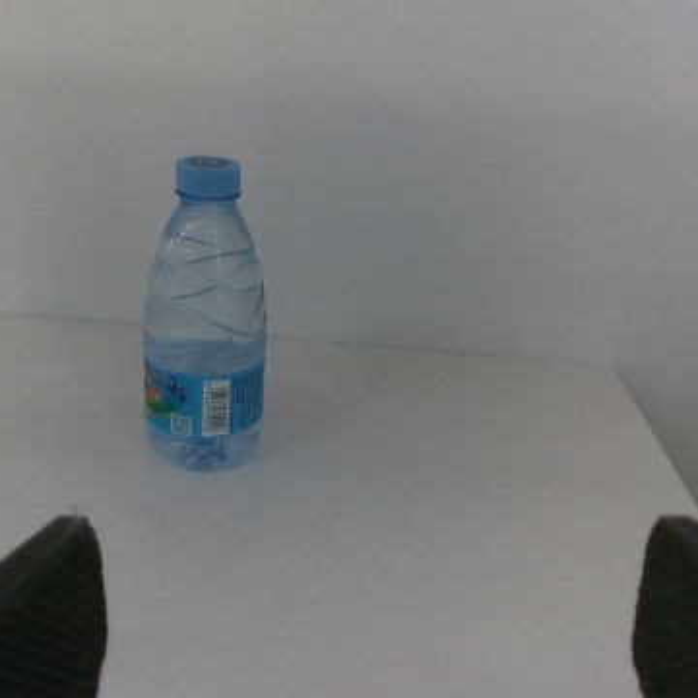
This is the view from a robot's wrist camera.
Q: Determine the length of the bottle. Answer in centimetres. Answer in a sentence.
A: From one end to the other, the bottle is roughly 16.8 cm.
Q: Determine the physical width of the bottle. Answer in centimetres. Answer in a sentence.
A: The width across the bottle works out to 6.3 cm.
